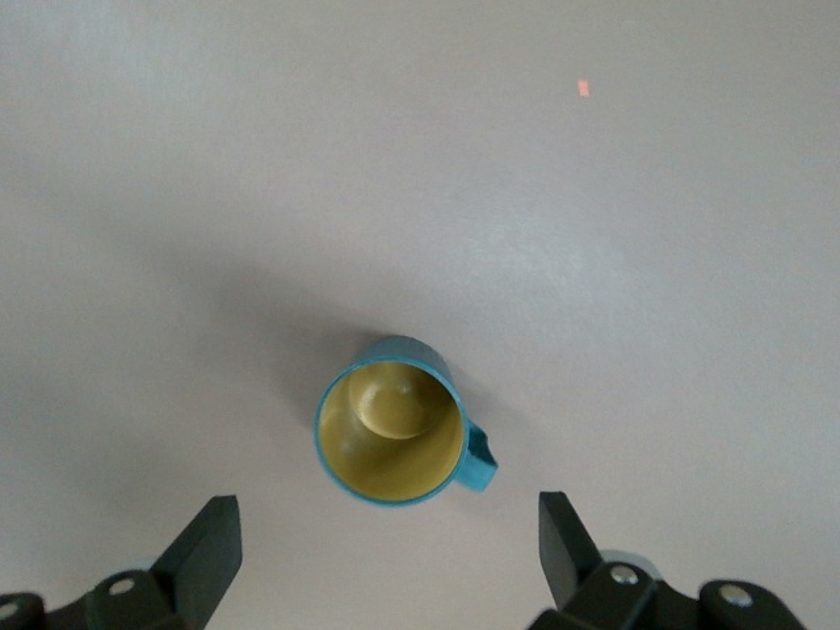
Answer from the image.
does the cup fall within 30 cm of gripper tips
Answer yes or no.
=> Yes.
